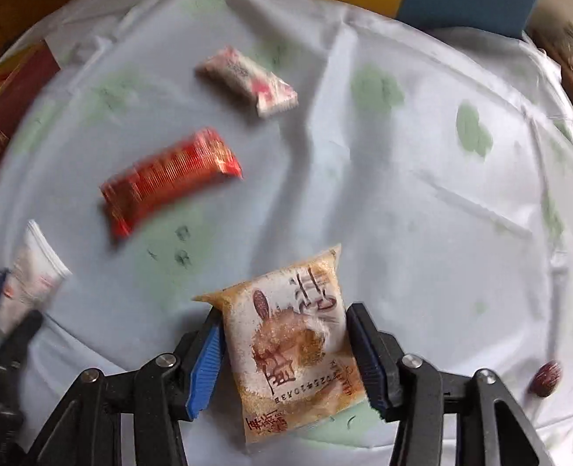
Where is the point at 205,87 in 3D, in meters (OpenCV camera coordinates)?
(-0.058, -0.105, 0.168)

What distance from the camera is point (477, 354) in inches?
4.95

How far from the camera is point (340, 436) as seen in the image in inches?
4.18

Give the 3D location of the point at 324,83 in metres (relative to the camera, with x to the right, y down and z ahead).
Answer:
(0.028, -0.109, 0.174)

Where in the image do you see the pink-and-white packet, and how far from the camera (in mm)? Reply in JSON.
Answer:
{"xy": [248, 82], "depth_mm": 156}

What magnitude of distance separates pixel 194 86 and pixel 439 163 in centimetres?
18.5

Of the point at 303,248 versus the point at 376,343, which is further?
the point at 303,248

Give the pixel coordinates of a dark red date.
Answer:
[546,378]

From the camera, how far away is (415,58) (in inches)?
7.99

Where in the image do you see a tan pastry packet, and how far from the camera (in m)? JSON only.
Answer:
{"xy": [294, 338], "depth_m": 0.097}

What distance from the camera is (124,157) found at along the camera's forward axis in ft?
0.477

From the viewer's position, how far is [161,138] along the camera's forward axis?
0.152 m

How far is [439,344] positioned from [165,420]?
14.3 centimetres

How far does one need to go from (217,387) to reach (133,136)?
0.160 meters

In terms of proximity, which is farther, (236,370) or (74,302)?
(74,302)

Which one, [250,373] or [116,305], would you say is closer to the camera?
[250,373]

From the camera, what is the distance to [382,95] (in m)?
0.180

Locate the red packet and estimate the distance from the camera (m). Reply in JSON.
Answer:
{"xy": [171, 185], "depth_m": 0.128}

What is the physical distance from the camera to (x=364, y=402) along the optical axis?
0.375 ft

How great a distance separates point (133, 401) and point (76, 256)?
107 mm

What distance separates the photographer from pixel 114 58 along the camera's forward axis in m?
0.171
